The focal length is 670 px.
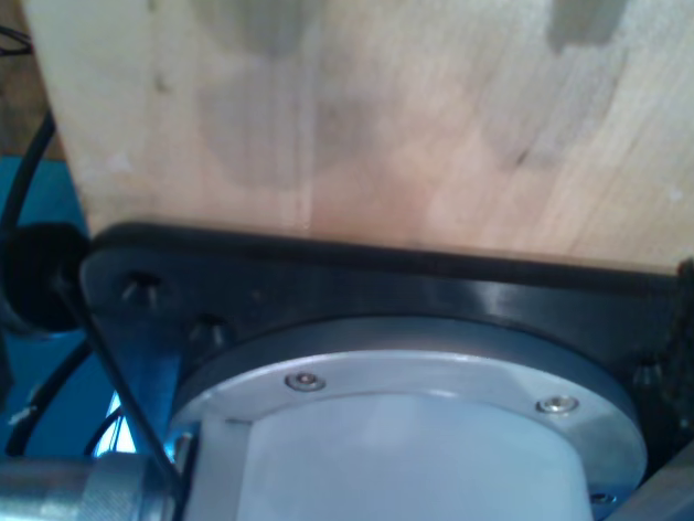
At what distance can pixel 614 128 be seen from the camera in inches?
4.25

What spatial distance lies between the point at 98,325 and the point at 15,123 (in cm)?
113.1

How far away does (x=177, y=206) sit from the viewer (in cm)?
12.6

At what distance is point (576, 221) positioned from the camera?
12.4 cm

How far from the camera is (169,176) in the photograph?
12.0cm

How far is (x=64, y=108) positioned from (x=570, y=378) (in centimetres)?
10.9

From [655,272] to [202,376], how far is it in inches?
3.88

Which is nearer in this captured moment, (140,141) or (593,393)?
(140,141)

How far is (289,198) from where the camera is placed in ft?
0.403

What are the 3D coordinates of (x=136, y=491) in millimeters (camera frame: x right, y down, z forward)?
(-46, 50, 147)

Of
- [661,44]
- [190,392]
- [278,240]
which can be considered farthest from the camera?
[190,392]

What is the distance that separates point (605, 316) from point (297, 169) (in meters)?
0.069

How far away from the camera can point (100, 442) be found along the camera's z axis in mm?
768

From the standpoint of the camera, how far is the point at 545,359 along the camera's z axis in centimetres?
14.0

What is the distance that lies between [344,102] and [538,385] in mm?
73

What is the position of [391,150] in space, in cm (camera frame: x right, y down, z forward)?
(0.7, -1.9, 11.4)

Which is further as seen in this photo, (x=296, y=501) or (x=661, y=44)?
(x=296, y=501)

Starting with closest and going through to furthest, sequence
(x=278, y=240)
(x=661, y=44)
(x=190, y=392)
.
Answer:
(x=661, y=44) < (x=278, y=240) < (x=190, y=392)

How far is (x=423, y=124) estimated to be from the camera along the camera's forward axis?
0.109 m

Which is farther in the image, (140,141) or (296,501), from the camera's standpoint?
(296,501)

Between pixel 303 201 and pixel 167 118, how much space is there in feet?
0.092

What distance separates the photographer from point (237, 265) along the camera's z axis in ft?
0.424

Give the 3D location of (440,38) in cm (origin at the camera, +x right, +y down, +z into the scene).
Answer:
(1.4, -3.2, 9.8)
